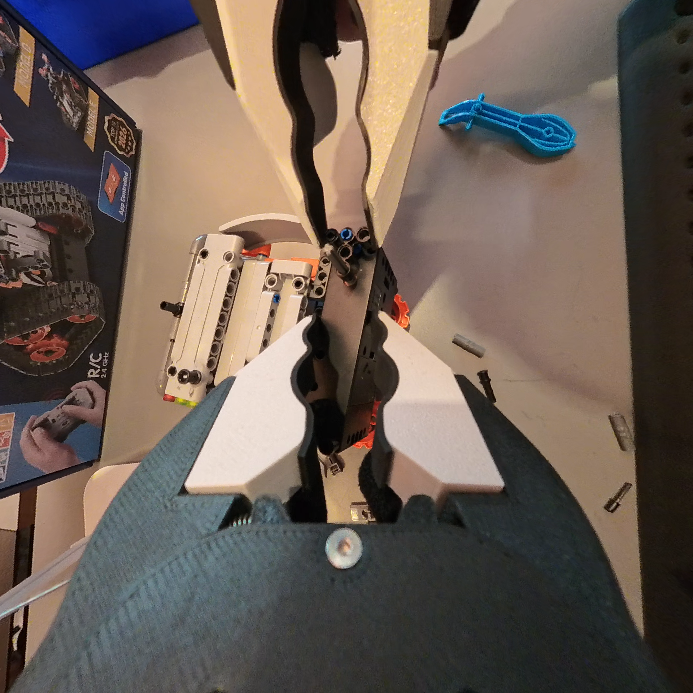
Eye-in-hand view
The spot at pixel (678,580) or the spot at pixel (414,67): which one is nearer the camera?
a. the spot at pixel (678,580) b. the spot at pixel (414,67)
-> b. the spot at pixel (414,67)
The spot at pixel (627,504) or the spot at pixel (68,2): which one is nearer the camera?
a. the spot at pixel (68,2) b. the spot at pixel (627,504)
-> b. the spot at pixel (627,504)
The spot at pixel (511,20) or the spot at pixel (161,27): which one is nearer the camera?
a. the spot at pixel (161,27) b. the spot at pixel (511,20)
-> b. the spot at pixel (511,20)
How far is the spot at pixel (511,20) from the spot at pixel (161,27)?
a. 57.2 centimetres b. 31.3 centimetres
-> b. 31.3 centimetres
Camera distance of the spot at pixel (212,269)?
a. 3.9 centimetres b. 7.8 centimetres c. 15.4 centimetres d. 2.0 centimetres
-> c. 15.4 centimetres
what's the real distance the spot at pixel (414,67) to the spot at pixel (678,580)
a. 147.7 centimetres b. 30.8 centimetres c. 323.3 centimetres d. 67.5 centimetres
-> b. 30.8 centimetres
